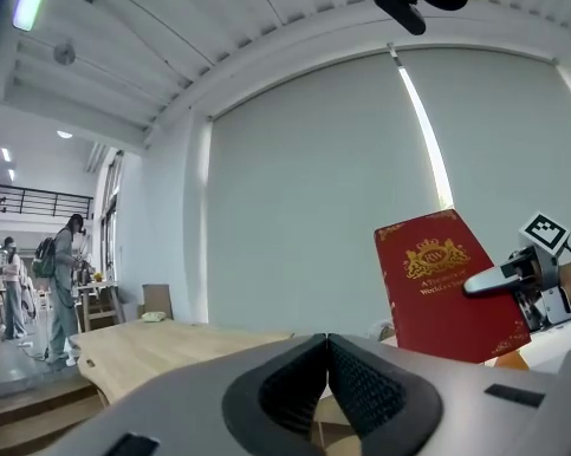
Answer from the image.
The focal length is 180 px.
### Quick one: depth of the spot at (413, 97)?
It's about 833 mm away.

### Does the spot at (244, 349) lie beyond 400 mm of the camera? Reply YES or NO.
YES

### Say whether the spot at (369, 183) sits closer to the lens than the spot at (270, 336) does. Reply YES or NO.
NO

